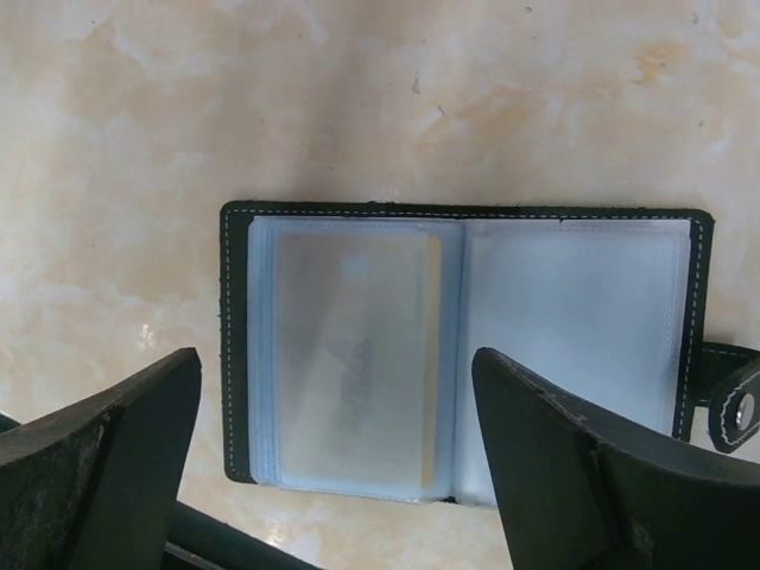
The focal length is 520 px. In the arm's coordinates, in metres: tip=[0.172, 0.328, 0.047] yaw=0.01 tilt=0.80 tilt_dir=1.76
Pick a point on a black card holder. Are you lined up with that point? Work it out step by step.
Black card holder: pixel (721, 368)
Going straight down, the gripper lands at: (349, 343)
Gap right in the picture ≈ 0.114 m
Gap up in the picture ≈ -0.004 m
Picture right, in the arm's axes = (cos(yaw), sin(yaw)) = (cos(0.01), sin(0.01)) = (1.000, 0.010)
Picture up, in the arm's axes = (-sin(yaw), cos(yaw)) = (-0.010, 1.000)
Move = gap right × picture right + gap up × picture up = 0.114 × (1.000, 0.010) + (-0.004) × (-0.010, 1.000) = (0.114, -0.003) m
Goal = tip + move = (0.172, 0.328) + (0.114, -0.003) = (0.286, 0.325) m
Distance to move = √(0.114² + (-0.003)²) = 0.114 m
Lined up (within 0.02 m)? 0.114 ≥ 0.02, so no
